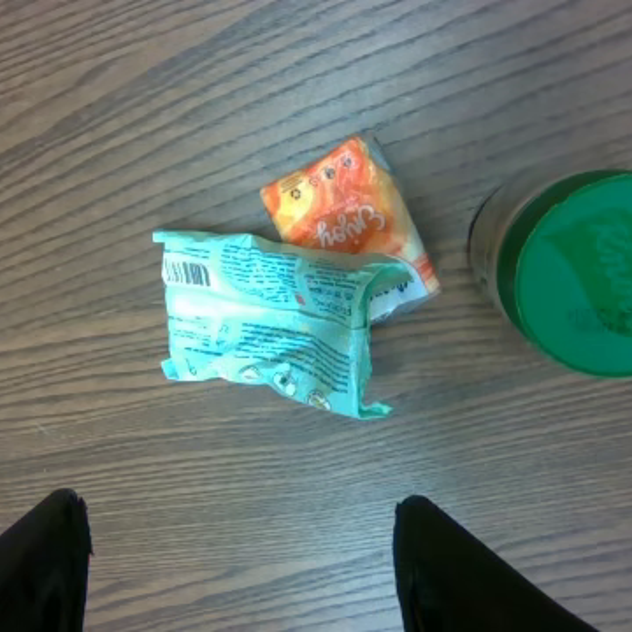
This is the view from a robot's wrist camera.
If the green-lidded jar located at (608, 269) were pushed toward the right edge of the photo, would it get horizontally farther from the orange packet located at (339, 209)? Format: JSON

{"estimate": "yes"}

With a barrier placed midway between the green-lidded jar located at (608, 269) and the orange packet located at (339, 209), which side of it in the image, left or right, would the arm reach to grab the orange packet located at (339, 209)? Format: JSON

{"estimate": "left"}

